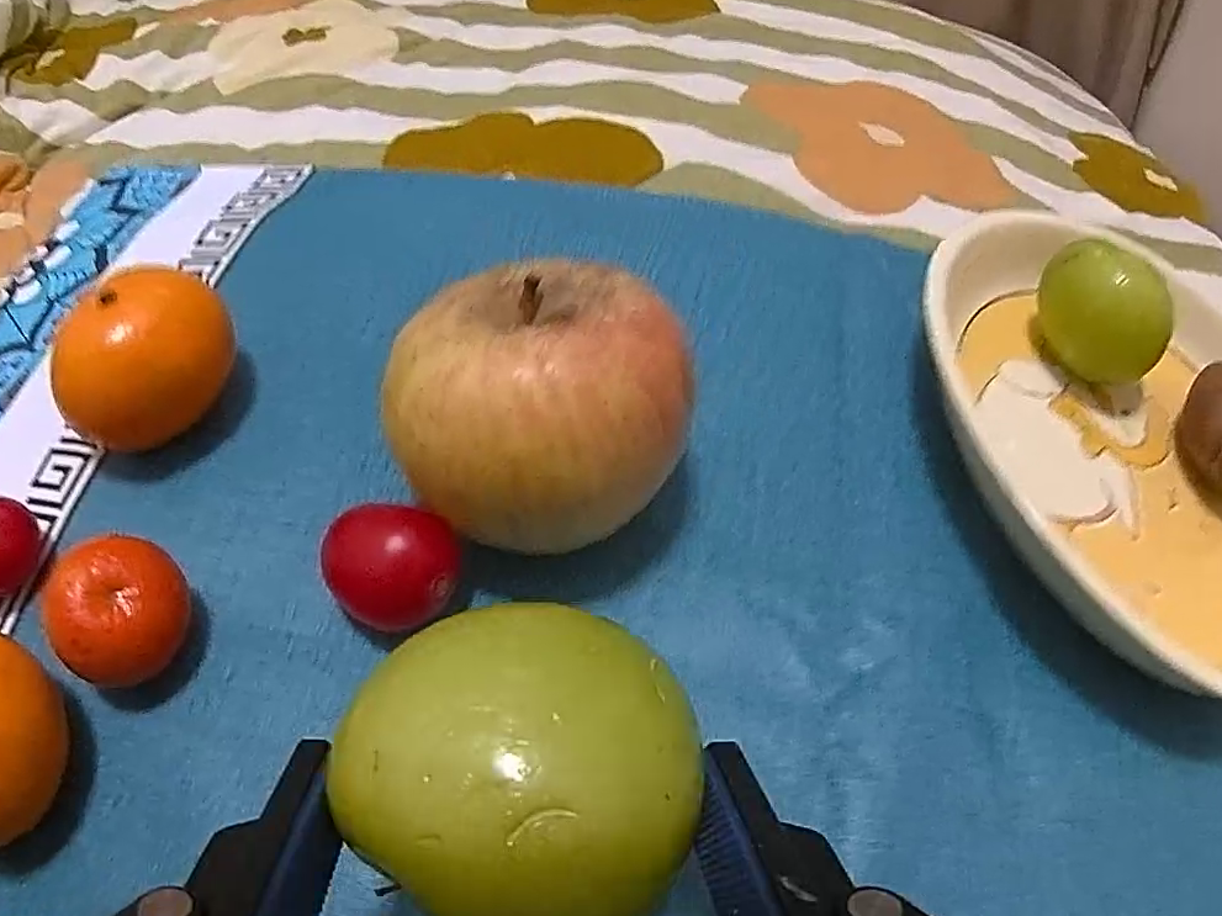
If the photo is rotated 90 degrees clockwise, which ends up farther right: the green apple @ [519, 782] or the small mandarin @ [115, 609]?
the small mandarin
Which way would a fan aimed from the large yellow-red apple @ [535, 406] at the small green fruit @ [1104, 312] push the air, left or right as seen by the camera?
right
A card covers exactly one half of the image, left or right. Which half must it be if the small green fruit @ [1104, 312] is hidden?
right
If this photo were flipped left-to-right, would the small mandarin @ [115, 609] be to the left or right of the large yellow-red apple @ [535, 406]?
right
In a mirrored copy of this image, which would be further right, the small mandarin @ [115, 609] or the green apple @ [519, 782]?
the small mandarin
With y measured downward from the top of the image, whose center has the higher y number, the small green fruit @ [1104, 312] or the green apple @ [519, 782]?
the green apple
